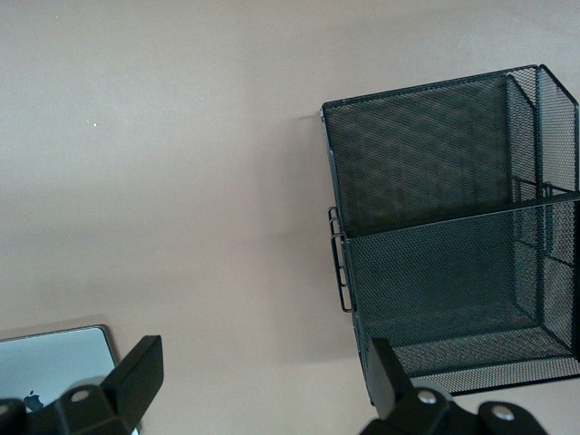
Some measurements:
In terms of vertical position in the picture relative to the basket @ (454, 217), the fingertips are further down.
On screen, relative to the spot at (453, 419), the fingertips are higher.
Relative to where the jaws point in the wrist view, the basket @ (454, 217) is 4.0 centimeters up.
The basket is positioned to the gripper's right.
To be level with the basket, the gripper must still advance 17.8 centimeters.
